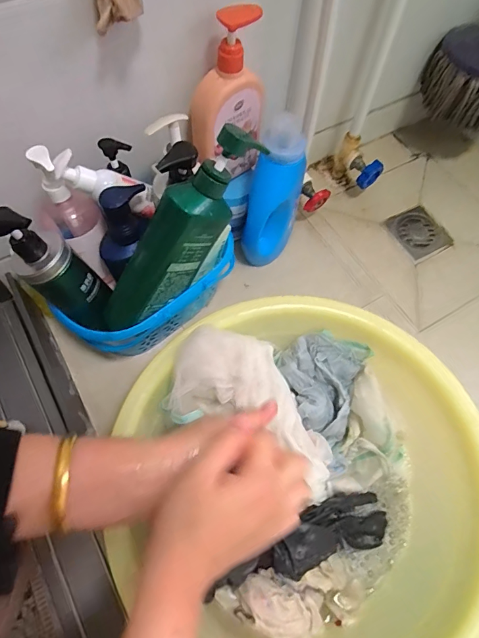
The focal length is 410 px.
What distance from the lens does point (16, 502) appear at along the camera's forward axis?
25.5 centimetres

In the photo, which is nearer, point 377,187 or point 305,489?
point 305,489

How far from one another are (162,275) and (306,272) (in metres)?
0.315

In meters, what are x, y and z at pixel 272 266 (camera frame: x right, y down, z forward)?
(0.057, -0.093, 0.713)

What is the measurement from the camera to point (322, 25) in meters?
0.513

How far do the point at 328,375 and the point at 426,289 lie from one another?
1.062 feet

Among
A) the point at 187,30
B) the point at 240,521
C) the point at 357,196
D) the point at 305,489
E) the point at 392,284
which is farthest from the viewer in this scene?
the point at 357,196

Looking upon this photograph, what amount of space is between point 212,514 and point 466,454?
30.6cm

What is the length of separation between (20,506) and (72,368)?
0.365m

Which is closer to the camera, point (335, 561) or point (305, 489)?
point (305, 489)

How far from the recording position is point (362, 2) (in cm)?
57.5

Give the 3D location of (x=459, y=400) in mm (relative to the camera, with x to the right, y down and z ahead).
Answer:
(240, 89, 443)

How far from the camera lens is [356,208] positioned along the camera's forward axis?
0.790 metres

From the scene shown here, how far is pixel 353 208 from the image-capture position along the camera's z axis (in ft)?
2.589

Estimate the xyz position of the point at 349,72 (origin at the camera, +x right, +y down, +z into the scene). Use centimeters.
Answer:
(18.0, -40.5, 66.8)

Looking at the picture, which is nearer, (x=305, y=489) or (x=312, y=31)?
(x=305, y=489)

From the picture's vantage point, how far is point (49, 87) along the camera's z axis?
0.478 meters

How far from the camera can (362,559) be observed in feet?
1.557

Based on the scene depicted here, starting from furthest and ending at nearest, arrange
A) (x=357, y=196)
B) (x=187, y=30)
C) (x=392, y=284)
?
(x=357, y=196) → (x=392, y=284) → (x=187, y=30)

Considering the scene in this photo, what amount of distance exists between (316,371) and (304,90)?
1.306ft

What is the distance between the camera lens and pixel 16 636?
0.619m

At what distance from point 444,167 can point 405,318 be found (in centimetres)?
38.4

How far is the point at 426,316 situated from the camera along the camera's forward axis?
67.9cm
